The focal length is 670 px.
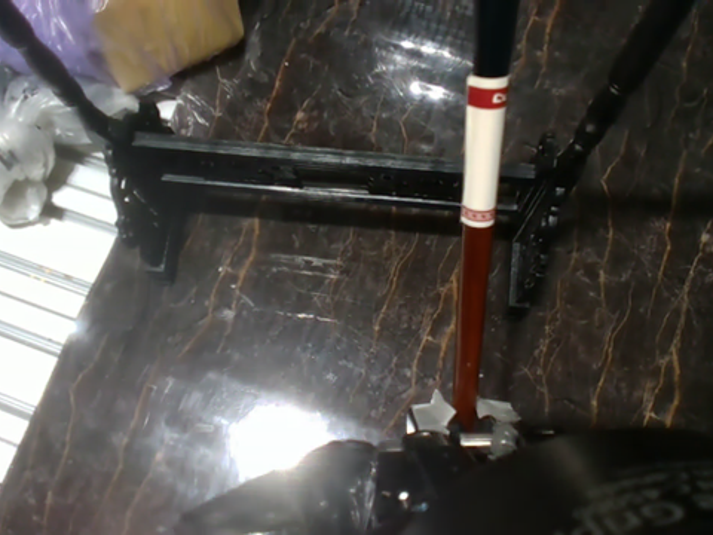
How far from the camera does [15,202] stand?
468mm

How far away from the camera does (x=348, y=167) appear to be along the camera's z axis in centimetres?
36.2

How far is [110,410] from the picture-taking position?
44.5 centimetres

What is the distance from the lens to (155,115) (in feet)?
1.394

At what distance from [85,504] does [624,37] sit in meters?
0.499

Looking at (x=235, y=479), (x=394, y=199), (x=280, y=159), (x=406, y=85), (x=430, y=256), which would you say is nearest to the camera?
(x=280, y=159)

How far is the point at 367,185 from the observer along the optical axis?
394 mm

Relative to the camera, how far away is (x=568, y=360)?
44.3 cm

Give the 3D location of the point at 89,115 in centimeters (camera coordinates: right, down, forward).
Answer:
(-13.4, -7.7, 33.8)

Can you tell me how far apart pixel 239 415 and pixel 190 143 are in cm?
18.3

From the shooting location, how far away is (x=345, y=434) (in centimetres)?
43.6

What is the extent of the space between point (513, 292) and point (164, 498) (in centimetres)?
26.0

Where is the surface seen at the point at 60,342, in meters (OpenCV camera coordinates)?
(-0.203, 0.052, 0.459)

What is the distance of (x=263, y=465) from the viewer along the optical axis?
0.432 meters

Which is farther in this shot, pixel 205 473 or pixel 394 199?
pixel 205 473

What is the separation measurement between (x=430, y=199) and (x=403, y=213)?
0.259 ft

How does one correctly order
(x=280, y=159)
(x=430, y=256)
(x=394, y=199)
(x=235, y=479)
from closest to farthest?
1. (x=280, y=159)
2. (x=394, y=199)
3. (x=235, y=479)
4. (x=430, y=256)

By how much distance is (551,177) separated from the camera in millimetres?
344

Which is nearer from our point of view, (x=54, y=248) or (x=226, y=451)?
(x=226, y=451)

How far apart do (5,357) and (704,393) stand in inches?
18.25

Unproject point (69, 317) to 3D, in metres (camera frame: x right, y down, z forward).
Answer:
(-0.199, 0.034, 0.464)

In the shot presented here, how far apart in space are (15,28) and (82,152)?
0.236 m
